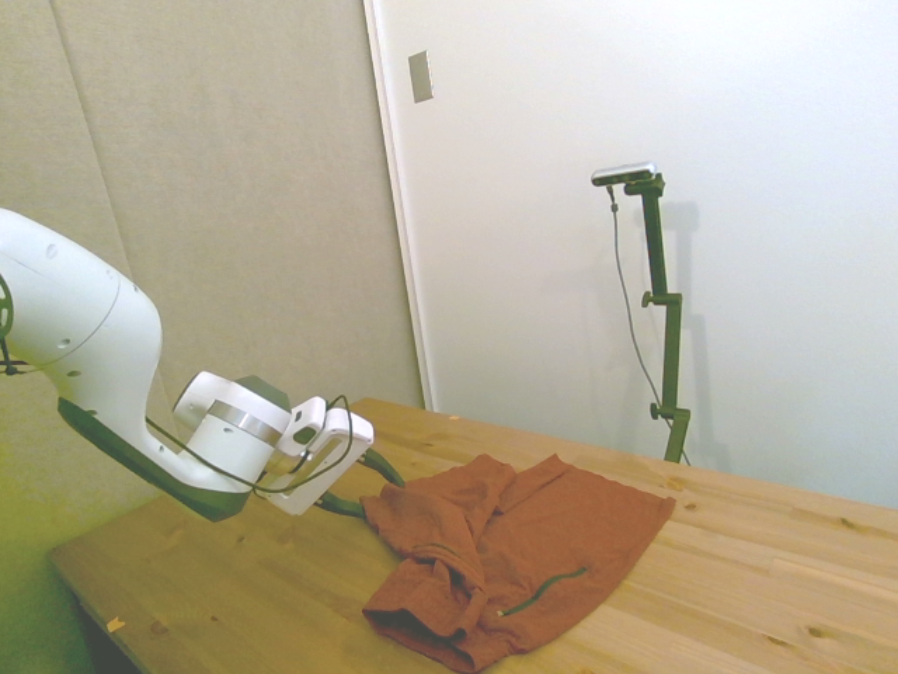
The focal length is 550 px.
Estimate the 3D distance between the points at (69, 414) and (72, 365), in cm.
6.1
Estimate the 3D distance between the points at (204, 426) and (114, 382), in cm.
17.3
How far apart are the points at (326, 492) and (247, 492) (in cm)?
21.1
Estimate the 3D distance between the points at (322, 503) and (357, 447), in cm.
13.1
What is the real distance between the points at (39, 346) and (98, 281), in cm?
7.1
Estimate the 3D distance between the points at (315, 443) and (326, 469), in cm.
6.2
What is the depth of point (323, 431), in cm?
78.7
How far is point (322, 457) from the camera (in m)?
0.822
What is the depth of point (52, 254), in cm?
46.3
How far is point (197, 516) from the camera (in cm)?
65.0
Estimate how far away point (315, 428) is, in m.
0.775
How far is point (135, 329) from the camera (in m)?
0.519
